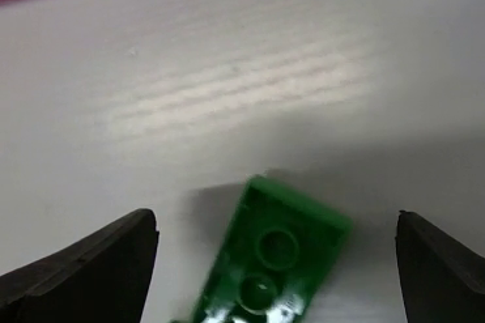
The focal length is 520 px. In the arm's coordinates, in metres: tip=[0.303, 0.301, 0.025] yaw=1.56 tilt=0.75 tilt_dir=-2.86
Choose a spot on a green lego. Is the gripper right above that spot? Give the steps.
Green lego: pixel (284, 241)
Going straight down, the gripper lands at: (273, 225)
Offset right in the picture ≈ 0.003 m
Offset up in the picture ≈ -0.004 m
Picture right, in the arm's axes = (cos(yaw), sin(yaw)) = (cos(1.56), sin(1.56)) = (0.011, 1.000)
Picture up, in the arm's axes = (-sin(yaw), cos(yaw)) = (-1.000, 0.011)
Move = offset right * picture right + offset up * picture up = 0.003 * (0.011, 1.000) + (-0.004) * (-1.000, 0.011) = (0.004, 0.003) m
New position = tip + move = (0.303, 0.301) + (0.004, 0.003) = (0.307, 0.304) m
Length of the move = sqrt(0.004^2 + 0.003^2) = 0.005 m
Lined up (within 0.02 m)? 0.005 < 0.02, so yes
